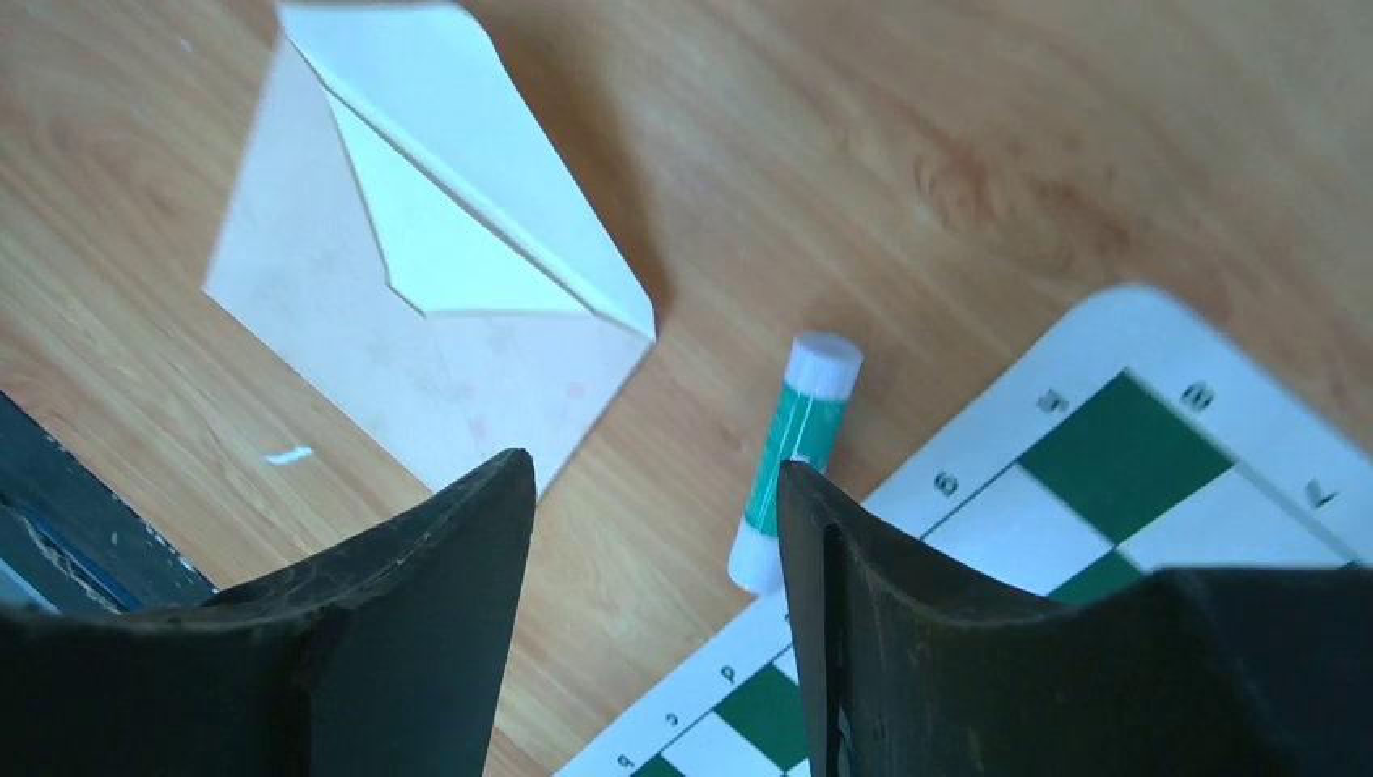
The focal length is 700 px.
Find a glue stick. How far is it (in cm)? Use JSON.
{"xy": [826, 356], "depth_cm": 18.8}
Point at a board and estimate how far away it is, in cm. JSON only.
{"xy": [1137, 460], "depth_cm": 18.4}
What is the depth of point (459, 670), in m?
0.10
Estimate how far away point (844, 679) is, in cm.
8.6
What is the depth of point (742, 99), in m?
0.19
